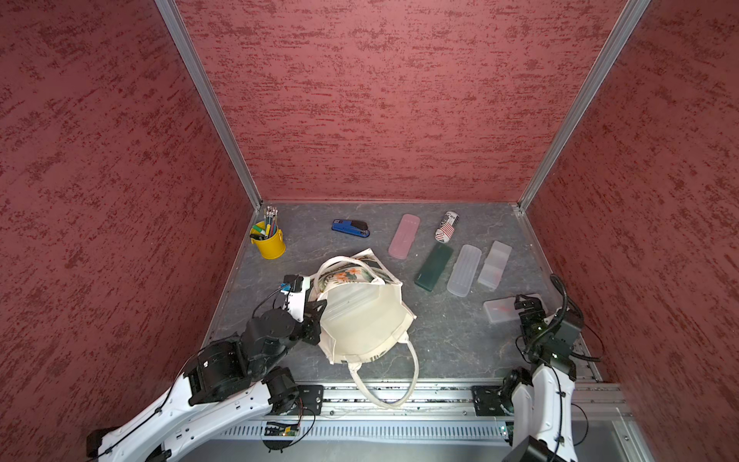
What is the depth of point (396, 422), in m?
0.745
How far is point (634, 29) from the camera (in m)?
0.735
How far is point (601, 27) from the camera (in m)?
0.760
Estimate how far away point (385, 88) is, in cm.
87.2
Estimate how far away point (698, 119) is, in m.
0.591
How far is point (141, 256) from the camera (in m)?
0.661
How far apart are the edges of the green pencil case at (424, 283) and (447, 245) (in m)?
0.184
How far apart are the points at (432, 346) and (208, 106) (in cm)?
103.8
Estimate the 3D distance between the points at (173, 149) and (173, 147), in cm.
0.6
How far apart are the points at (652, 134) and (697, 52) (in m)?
0.170
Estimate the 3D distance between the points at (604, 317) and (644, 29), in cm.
78.1
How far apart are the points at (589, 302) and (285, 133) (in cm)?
117.0
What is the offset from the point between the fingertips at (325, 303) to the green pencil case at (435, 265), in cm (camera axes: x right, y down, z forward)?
33.7, -4.3, 36.6
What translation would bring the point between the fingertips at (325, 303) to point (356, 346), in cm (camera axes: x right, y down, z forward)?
6.6, 14.6, 10.6
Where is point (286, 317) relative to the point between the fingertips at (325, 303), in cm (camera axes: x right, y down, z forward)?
-3.0, -2.7, -18.9
